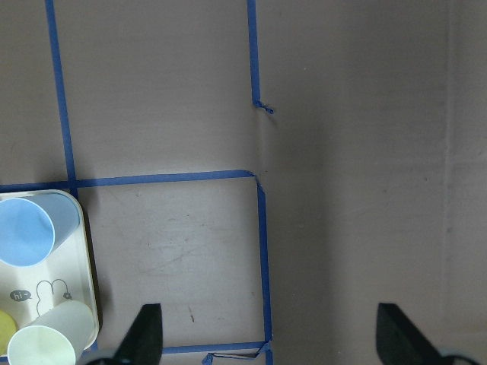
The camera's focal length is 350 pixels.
Q: Does the cup located at (38, 222) lie closer than 30 cm to the tips of the claw?
A: No
